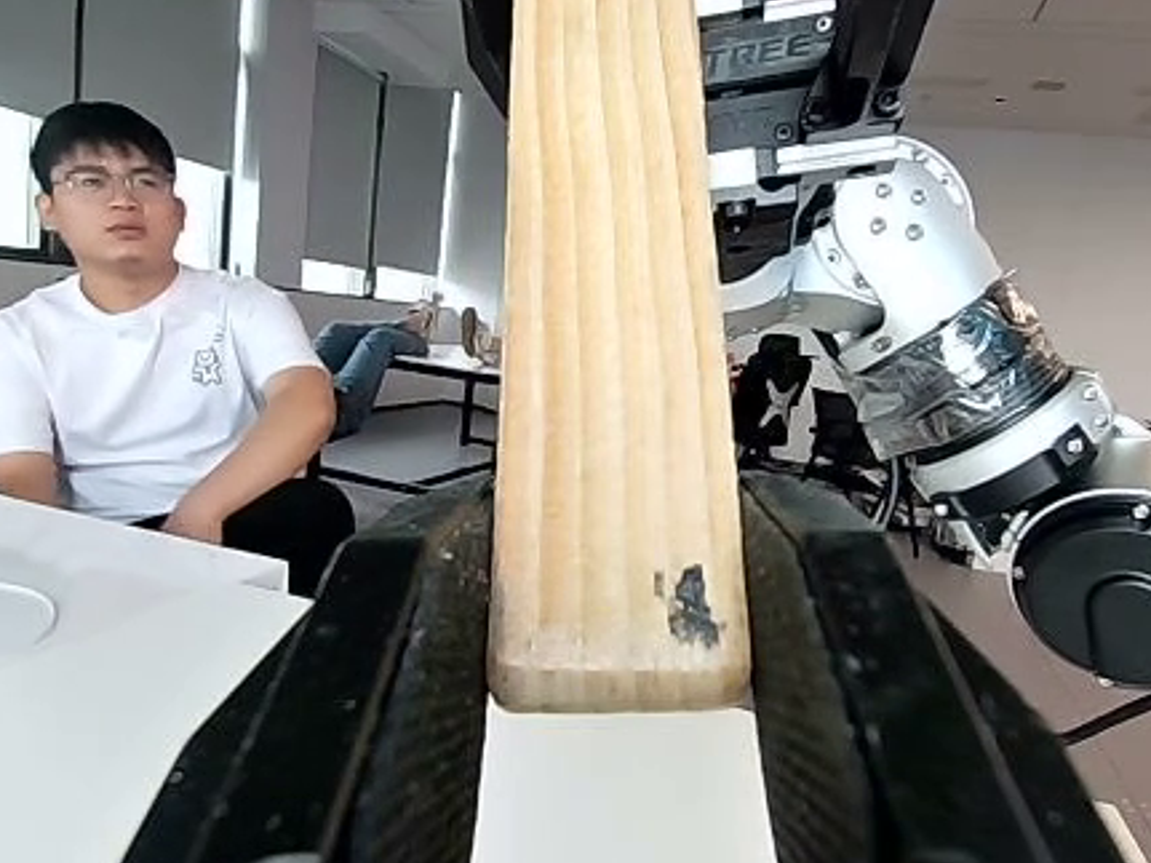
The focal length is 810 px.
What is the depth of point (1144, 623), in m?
0.285
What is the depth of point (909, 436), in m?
0.308
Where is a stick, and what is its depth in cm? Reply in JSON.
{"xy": [618, 594], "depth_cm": 8.7}
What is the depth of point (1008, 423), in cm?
29.3
